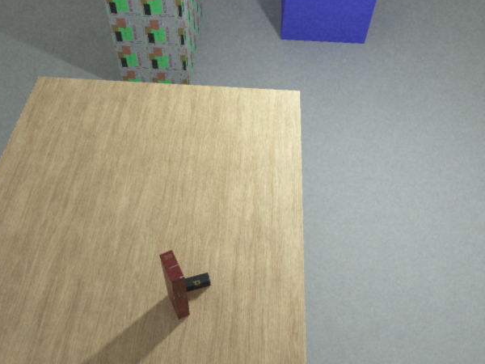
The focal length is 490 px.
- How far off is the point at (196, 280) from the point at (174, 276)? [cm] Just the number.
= 15.8
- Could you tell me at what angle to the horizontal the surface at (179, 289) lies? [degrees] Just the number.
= 90
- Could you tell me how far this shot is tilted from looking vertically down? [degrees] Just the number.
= 37
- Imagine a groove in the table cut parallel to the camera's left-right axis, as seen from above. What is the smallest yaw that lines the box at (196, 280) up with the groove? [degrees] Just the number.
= 18
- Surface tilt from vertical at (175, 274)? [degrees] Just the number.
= 89
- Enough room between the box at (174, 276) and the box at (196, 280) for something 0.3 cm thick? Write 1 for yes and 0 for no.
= 1
